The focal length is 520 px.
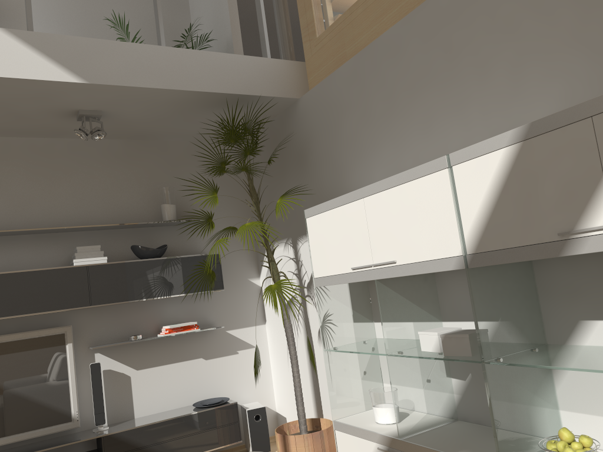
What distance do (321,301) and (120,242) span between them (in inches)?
75.8

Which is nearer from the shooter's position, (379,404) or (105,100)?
(379,404)

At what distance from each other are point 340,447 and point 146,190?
2.58m

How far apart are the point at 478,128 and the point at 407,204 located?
54 centimetres

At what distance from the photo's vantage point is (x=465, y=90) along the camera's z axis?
8.42 ft

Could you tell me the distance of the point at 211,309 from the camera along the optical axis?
4.48m

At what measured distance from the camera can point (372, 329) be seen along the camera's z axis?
130 inches

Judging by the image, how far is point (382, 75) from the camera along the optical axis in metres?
3.10

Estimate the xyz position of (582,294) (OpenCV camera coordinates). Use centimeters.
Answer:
(114, 28, 211)

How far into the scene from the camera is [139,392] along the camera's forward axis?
409cm

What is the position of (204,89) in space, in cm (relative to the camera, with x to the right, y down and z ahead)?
(-66, -94, 358)

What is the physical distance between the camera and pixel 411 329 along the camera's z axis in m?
2.68

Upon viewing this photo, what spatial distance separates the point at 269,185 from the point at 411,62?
1889 millimetres

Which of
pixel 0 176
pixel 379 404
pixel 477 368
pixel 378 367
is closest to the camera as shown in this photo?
pixel 477 368

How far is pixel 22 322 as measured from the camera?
3780 mm

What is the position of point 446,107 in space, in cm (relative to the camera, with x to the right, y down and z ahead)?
(74, -61, 268)

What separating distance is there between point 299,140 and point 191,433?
2.36 meters

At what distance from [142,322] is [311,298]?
138 cm

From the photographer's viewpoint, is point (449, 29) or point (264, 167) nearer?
point (449, 29)

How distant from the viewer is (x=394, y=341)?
2.62m

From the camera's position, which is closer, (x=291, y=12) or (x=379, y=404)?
(x=379, y=404)

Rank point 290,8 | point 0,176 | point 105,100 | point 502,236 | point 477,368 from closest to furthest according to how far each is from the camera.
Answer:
point 502,236
point 477,368
point 105,100
point 0,176
point 290,8

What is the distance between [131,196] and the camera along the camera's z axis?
14.1 ft
